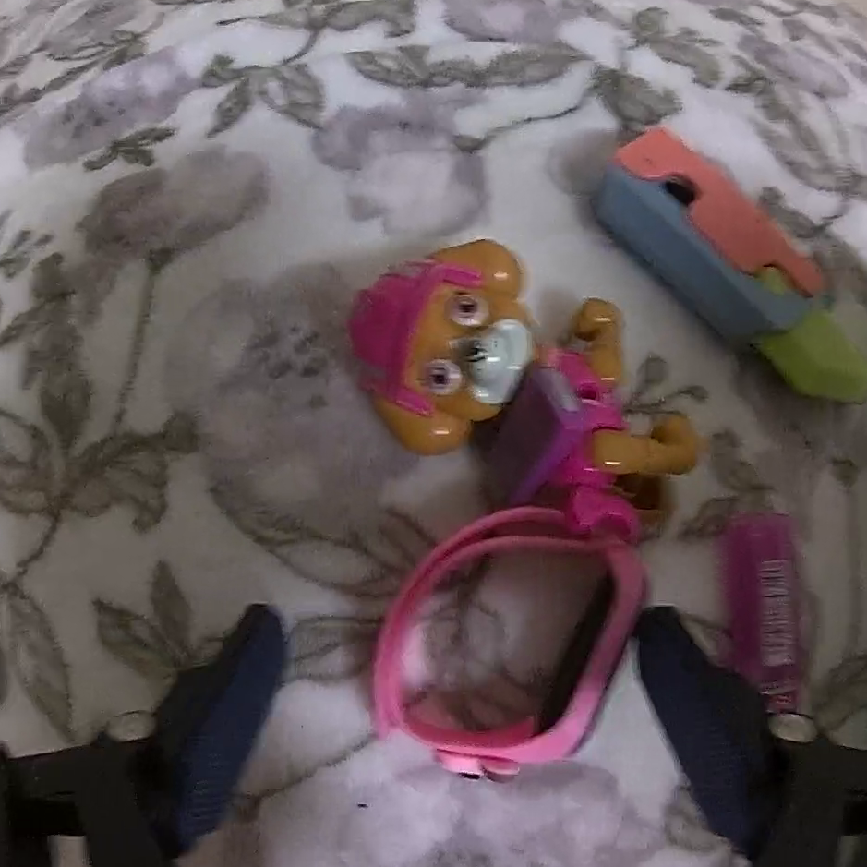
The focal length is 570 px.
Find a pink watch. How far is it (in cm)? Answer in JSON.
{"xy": [553, 733], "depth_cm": 10.7}
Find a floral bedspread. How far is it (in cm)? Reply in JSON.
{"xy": [41, 403], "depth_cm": 13.3}
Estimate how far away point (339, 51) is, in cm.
16.9
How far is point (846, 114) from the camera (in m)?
0.188
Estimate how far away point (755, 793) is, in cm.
6.3
